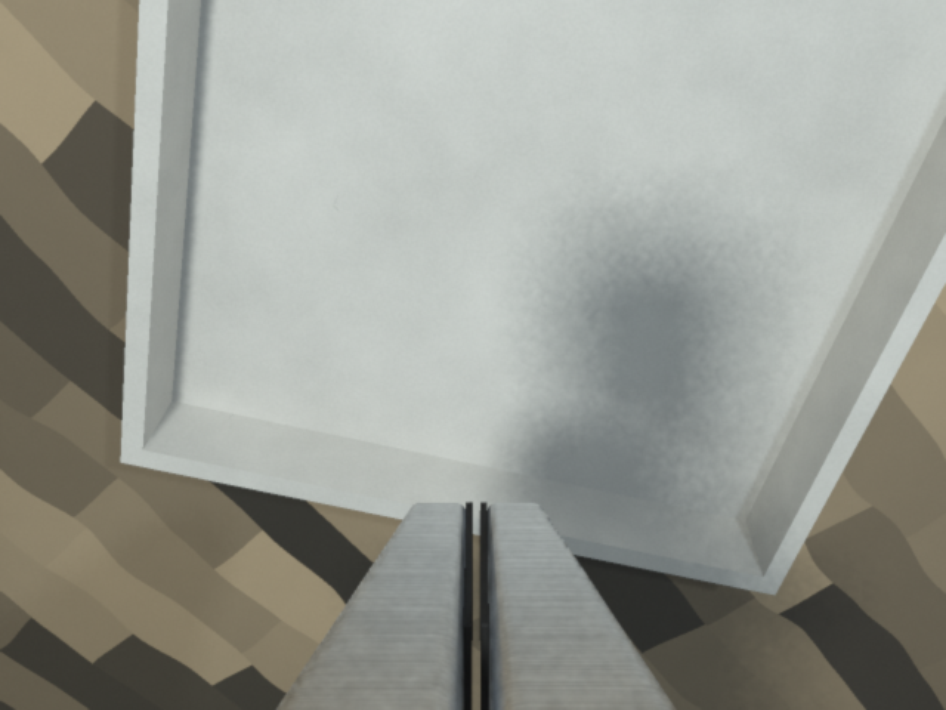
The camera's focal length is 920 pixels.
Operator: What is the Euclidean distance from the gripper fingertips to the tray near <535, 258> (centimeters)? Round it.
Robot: Distance is 15cm.
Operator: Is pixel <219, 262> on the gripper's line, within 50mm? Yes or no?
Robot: No
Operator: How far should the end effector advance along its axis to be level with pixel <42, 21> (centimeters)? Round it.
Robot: 15cm.
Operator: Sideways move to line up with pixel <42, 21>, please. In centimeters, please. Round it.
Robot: Probably 11cm to the left.
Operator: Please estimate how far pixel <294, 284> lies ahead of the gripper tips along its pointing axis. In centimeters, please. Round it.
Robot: Around 15cm forward.
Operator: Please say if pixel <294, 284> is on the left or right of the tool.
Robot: From what I can see, left.
